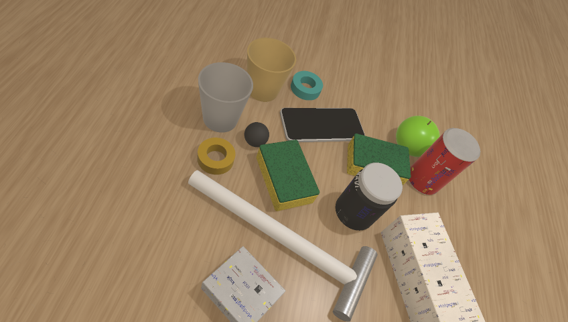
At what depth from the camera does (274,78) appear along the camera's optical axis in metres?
0.646

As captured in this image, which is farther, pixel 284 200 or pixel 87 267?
pixel 284 200

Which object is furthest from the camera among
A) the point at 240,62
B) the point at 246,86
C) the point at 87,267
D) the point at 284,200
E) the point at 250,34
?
the point at 250,34

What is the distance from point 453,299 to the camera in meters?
0.503

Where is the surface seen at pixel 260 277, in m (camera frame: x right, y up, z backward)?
(-0.032, -0.154, -0.493)

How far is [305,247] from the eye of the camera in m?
0.539

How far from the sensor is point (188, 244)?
52.6cm

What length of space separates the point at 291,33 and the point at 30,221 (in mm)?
619

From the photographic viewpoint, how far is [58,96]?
0.607 metres

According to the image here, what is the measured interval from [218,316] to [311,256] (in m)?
0.151

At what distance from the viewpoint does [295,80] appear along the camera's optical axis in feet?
2.411

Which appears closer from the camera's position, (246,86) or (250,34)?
(246,86)

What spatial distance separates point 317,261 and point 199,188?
20.6 centimetres

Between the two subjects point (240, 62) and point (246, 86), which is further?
point (240, 62)

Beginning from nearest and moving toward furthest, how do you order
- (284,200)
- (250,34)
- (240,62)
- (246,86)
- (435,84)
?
(284,200), (246,86), (240,62), (250,34), (435,84)

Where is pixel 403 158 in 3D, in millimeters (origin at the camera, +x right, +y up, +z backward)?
(215, 4, -666)

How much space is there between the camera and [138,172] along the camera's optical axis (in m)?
0.568

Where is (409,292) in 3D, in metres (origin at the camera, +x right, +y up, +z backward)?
(0.183, -0.191, -0.542)

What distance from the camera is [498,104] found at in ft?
2.896

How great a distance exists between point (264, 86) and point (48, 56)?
0.379 meters

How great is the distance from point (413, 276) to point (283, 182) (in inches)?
9.14

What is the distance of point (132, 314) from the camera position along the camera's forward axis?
46.2 centimetres

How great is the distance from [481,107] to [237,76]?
1.934 feet
